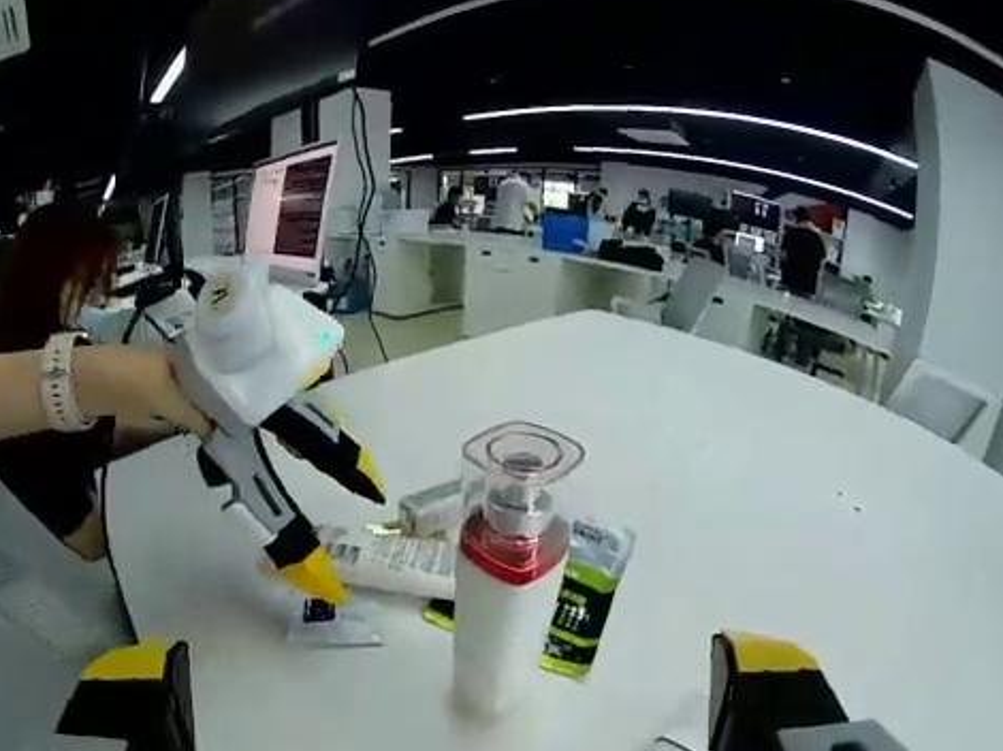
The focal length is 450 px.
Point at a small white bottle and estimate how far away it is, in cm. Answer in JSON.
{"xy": [515, 538], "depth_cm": 16.8}
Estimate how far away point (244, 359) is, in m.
0.191
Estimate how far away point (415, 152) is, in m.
4.727
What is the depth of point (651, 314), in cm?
220.0
